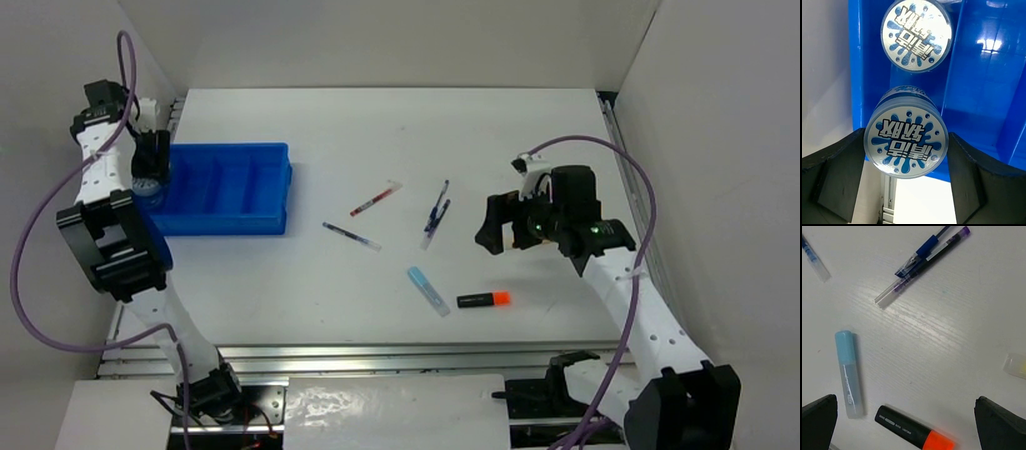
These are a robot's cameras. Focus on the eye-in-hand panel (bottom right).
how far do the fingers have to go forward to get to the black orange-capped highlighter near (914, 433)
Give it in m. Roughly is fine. 0.05 meters.
